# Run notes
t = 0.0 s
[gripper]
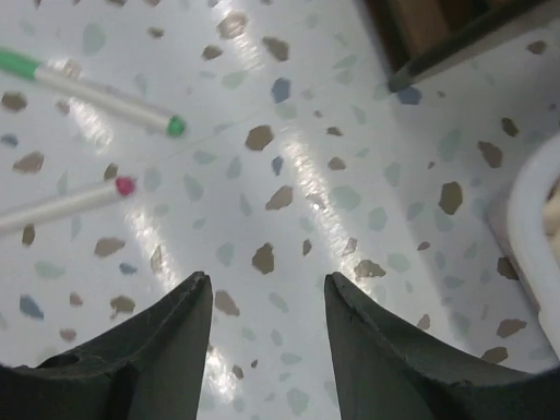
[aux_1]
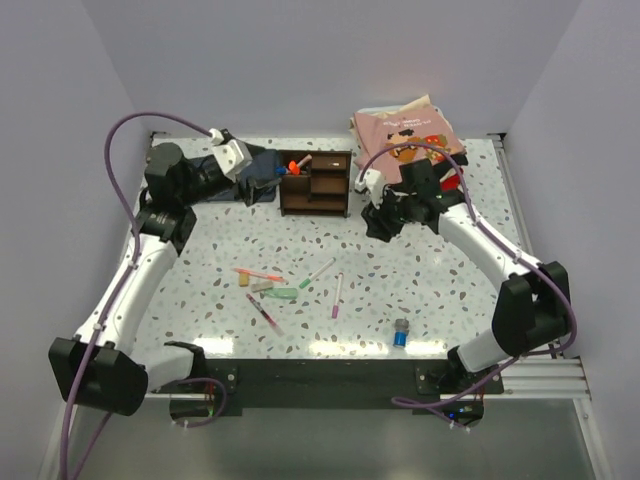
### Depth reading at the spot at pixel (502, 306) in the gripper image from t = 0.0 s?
Around 28.7 cm.

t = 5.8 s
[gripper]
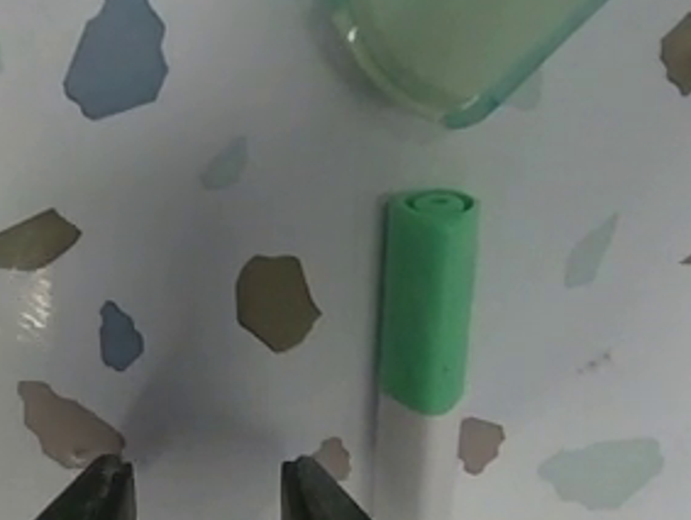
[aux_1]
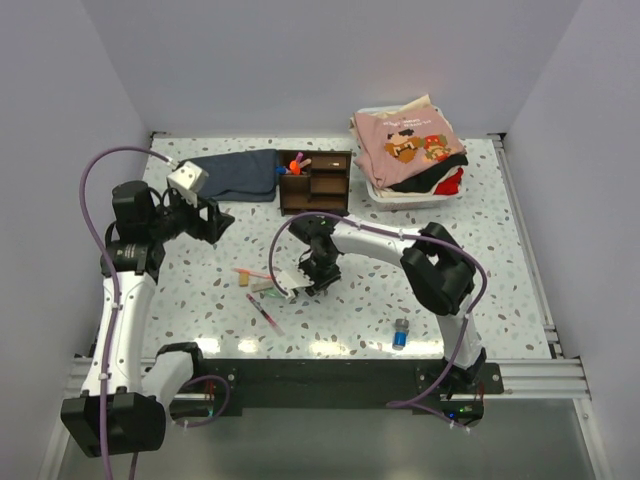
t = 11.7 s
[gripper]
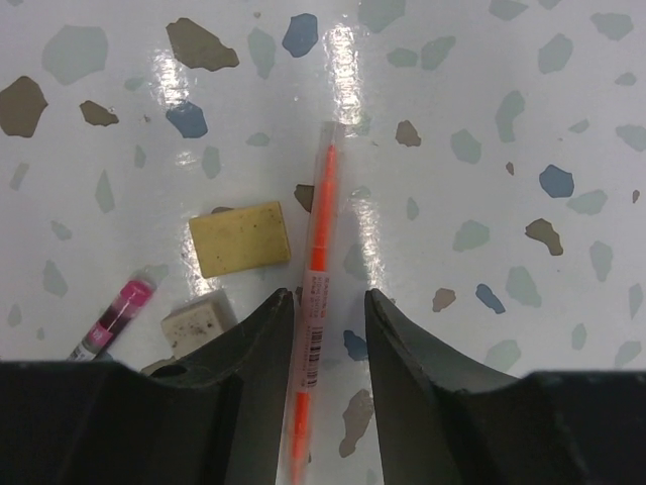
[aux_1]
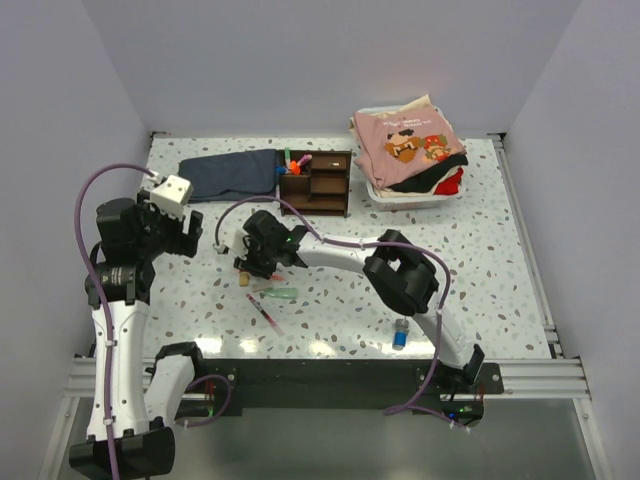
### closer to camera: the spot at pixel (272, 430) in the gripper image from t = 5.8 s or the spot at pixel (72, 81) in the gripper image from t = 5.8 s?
That would be the spot at pixel (72, 81) in the gripper image from t = 5.8 s.

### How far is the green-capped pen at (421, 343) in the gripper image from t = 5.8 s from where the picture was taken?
It's roughly 14.0 cm from the lens.

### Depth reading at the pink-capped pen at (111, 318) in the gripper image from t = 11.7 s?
About 14.6 cm.

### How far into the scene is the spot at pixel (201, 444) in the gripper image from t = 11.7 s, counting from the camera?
5.5 cm or so.

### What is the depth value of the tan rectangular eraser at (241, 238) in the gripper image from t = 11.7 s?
Estimated at 14.0 cm.

